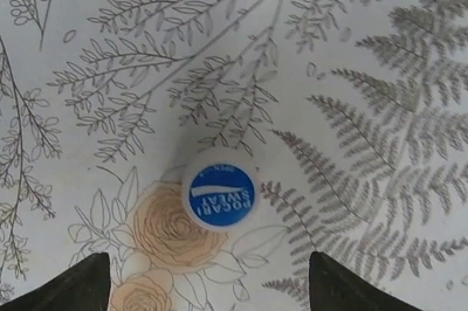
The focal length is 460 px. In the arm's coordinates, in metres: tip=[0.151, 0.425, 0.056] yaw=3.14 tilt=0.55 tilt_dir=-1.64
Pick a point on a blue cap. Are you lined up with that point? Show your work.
Blue cap: pixel (224, 192)
Spot straight below the gripper: (206, 232)
Gap right in the image ≈ 0.007 m
Gap up in the image ≈ 0.016 m
Image right, in the arm's axes = (cos(yaw), sin(yaw)) = (cos(3.14), sin(3.14)) = (-1.000, 0.002)
Image up, in the arm's axes = (-sin(yaw), cos(yaw)) = (-0.002, -1.000)
Move = gap right × image right + gap up × image up = 0.007 × (-1.000, 0.002) + 0.016 × (-0.002, -1.000) = (-0.007, -0.016) m
Goal = tip + move = (0.151, 0.425) + (-0.007, -0.016) = (0.144, 0.409) m
Distance to move = √((-0.007)² + (-0.016)²) = 0.017 m
Lined up (within 0.02 m)? 0.017 < 0.02, so yes
